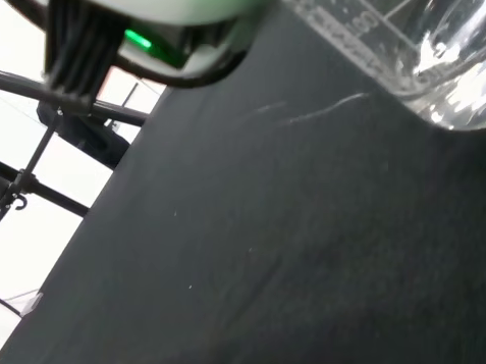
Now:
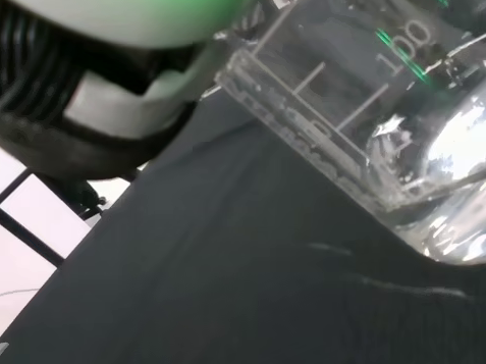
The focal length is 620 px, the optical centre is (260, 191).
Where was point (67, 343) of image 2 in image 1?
[80, 275]
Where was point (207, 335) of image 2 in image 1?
[172, 225]
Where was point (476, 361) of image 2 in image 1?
[365, 150]
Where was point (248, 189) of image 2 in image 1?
[219, 87]
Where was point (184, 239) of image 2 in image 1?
[169, 152]
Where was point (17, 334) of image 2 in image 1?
[50, 283]
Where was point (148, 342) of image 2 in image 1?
[131, 249]
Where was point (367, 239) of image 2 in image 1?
[299, 84]
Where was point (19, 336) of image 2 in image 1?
[50, 284]
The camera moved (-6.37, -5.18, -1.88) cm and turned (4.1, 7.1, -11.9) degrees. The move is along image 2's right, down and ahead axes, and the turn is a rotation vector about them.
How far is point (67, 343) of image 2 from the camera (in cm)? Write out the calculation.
In image 1: (80, 275)
Lens distortion: small
With the camera's turn undone = (80, 275) rotated by (-4.1, -7.1, 11.9) degrees = (-28, 276)
Parallax in x = -28 - 67 = -95 px
Pixels from centre = -28 - 260 = -288 px
Depth = (focal length * move right - pixels from centre * move ahead) / parallax = (620 * (-6.37) - (-288) * (-1.88)) / (-95) = (-3949.4 - 541.44) / (-95) = -4490.84 / (-95) = 47.3 cm
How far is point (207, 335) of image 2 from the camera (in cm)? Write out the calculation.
In image 1: (172, 225)
Lens distortion: small
With the camera's turn undone = (172, 225) rotated by (-4.1, -7.1, 11.9) degrees = (82, 243)
Parallax in x = 82 - 207 = -125 px
Pixels from centre = 82 - 260 = -178 px
Depth = (focal length * move right - pixels from centre * move ahead) / parallax = (620 * (-6.37) - (-178) * (-1.88)) / (-125) = (-3949.4 - 334.64) / (-125) = -4284.04 / (-125) = 34.3 cm
